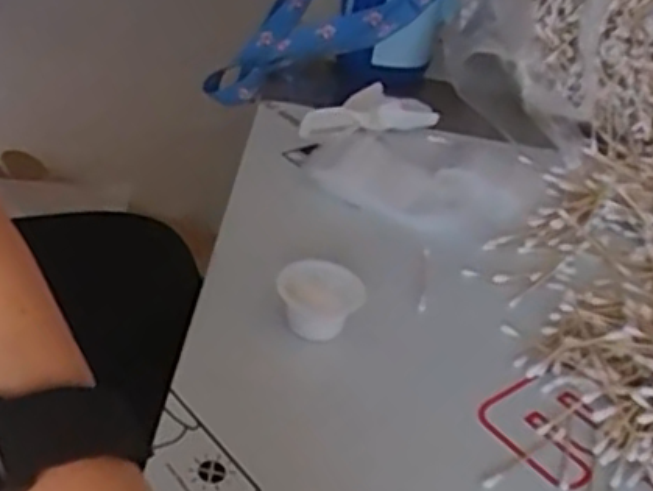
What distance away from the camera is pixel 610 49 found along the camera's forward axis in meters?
0.77

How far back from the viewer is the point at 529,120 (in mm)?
829

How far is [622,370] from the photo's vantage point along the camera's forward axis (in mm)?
552

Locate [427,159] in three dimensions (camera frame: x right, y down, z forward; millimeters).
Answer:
(86, -73, 756)

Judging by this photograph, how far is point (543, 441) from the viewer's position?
51.3 cm

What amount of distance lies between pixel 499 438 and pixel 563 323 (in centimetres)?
11.1

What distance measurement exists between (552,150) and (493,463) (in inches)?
15.13

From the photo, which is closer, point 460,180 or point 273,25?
point 460,180

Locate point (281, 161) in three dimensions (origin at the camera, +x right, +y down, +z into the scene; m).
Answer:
(-0.037, -0.068, 0.716)

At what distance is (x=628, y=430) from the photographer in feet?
1.69

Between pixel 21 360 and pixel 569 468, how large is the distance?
34.5 cm

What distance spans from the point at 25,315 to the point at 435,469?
286mm

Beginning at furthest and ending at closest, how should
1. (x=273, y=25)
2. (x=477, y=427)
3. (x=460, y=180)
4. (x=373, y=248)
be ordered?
1. (x=273, y=25)
2. (x=460, y=180)
3. (x=373, y=248)
4. (x=477, y=427)

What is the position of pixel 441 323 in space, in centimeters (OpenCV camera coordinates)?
(7.5, 5.0, 58.3)

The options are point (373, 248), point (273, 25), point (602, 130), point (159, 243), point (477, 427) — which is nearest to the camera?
point (477, 427)

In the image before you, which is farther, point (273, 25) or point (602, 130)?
point (273, 25)

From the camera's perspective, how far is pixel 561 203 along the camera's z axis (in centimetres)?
72.9

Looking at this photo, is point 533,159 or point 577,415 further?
point 533,159

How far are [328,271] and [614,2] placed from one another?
39.3 centimetres

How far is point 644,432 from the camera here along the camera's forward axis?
509mm

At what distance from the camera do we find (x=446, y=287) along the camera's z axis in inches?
24.21

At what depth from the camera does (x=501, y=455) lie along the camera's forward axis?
1.640 feet

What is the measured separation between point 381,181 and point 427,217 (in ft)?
0.19
